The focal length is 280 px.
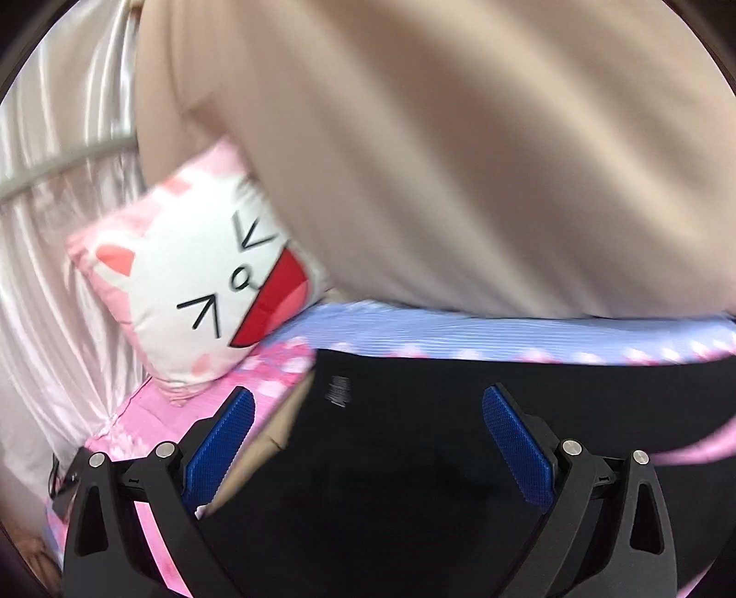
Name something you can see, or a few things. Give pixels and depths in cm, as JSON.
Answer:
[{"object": "cat-face cushion", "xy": [193, 275], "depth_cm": 33.9}, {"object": "waist", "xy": [338, 391], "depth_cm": 36.0}, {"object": "pants", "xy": [414, 460], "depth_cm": 25.7}, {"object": "large beige cloth", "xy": [460, 137], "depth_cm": 26.9}]

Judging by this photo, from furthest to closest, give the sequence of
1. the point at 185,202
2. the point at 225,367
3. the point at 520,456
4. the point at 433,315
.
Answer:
1. the point at 433,315
2. the point at 225,367
3. the point at 185,202
4. the point at 520,456

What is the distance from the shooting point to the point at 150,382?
411 mm

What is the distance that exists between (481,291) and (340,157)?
28.2 centimetres

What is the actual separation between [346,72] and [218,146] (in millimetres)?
294

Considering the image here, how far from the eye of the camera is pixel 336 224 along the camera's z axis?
1.390 feet

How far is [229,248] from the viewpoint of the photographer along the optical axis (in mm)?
370

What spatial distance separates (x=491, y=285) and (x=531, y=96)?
27.2 centimetres

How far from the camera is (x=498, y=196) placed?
0.984ft

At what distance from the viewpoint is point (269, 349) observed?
468 millimetres

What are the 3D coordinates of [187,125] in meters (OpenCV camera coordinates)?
(-0.344, -0.350, 0.376)

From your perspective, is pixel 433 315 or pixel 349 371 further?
pixel 433 315

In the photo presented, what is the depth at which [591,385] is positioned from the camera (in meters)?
0.288

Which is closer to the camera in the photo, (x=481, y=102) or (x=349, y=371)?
(x=481, y=102)

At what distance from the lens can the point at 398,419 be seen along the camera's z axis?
0.309 meters

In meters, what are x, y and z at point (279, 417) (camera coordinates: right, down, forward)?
(-0.114, 0.137, 0.334)

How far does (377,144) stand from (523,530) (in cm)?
43.5

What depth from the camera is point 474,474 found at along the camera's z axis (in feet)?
0.745
